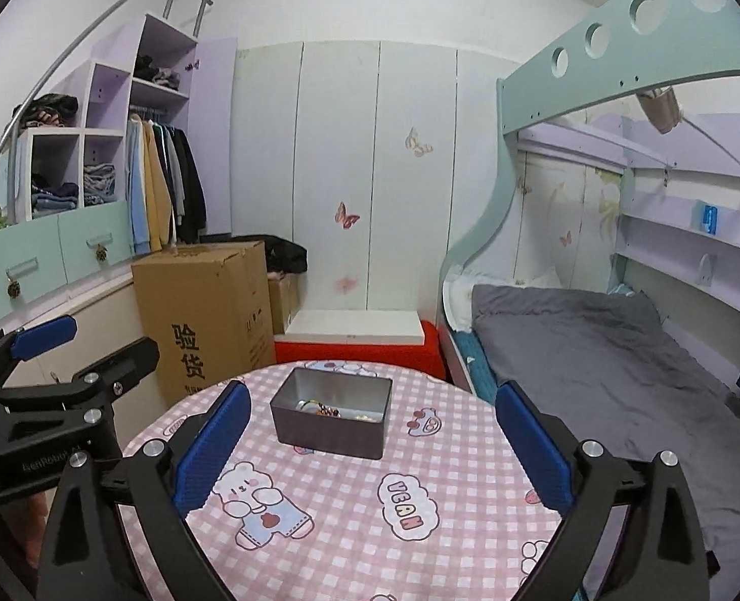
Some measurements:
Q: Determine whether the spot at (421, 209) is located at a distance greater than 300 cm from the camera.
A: no
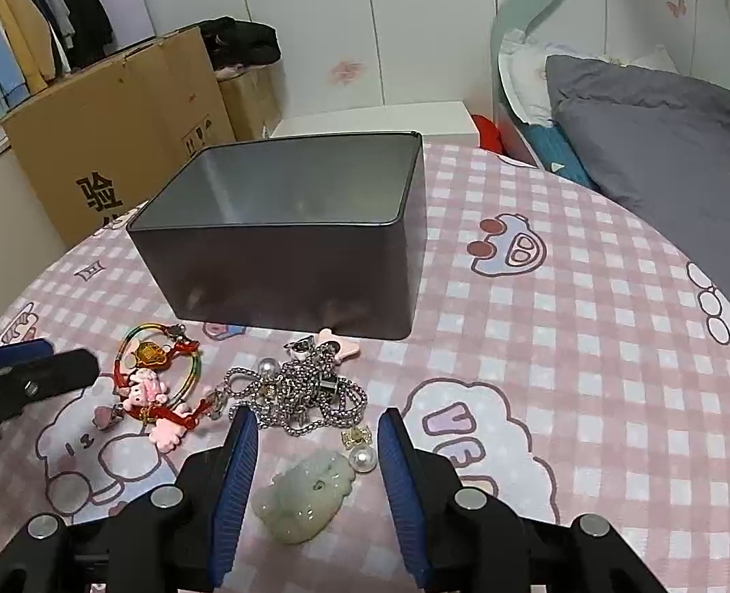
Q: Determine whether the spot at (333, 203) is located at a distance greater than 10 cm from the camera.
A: yes
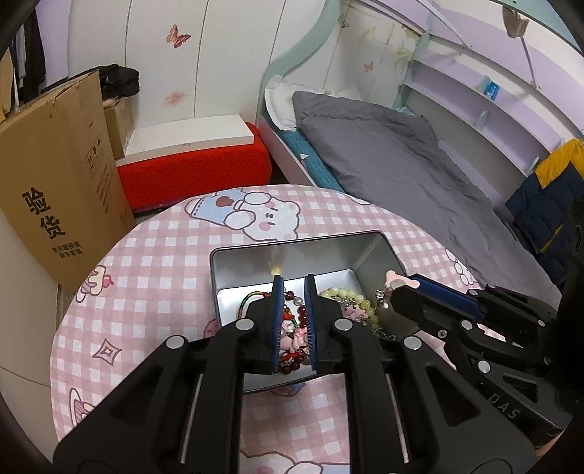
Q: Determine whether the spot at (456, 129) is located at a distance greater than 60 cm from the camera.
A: yes
